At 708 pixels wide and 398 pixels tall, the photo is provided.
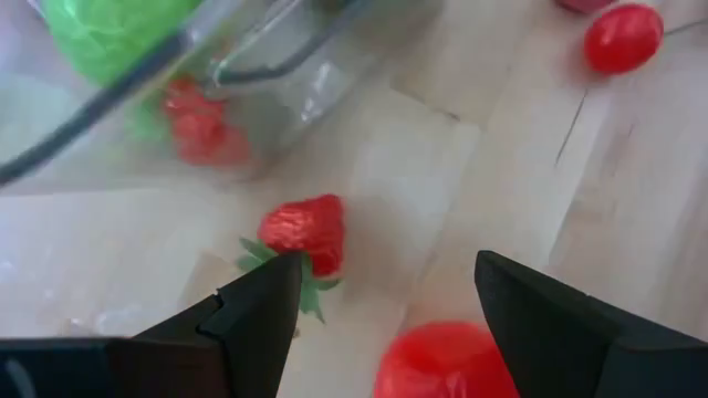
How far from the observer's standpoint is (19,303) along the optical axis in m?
0.148

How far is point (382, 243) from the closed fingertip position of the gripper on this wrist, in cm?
3.9

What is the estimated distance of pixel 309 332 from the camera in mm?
148

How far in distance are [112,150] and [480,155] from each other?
15.6cm

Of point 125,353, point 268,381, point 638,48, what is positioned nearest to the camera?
point 125,353

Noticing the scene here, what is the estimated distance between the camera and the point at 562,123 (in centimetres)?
15.1

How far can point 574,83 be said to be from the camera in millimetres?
151

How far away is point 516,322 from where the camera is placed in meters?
0.084

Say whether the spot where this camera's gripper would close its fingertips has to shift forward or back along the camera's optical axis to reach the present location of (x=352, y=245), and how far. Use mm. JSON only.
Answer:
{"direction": "forward", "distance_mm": 39}

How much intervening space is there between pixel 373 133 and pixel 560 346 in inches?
4.12

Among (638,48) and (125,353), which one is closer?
(125,353)

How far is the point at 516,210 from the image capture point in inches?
5.88

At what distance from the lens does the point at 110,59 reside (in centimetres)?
10.9

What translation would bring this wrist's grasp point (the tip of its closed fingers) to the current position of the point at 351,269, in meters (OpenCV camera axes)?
(-0.012, 0.009, 0.039)

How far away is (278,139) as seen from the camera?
0.492ft

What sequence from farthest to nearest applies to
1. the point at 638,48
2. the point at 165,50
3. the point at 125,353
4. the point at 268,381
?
1. the point at 638,48
2. the point at 165,50
3. the point at 268,381
4. the point at 125,353

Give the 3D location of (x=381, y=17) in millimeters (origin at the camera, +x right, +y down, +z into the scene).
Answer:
(10, -79, 152)

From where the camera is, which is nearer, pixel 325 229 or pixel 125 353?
pixel 125 353

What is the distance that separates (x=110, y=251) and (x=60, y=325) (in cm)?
3.7

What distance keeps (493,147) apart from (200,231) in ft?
0.420

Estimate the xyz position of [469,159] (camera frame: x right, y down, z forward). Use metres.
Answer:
(0.047, -0.018, 0.150)

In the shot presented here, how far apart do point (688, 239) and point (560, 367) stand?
12.8cm

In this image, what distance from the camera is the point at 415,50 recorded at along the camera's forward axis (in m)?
0.152

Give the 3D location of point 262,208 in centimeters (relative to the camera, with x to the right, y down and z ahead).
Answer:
(-3.9, 0.3, 14.9)

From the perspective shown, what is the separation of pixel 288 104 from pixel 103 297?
112 mm

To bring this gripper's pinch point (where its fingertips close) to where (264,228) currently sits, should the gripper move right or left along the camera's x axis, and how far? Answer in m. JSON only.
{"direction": "left", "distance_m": 0.042}

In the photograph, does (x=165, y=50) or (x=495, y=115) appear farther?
(x=495, y=115)
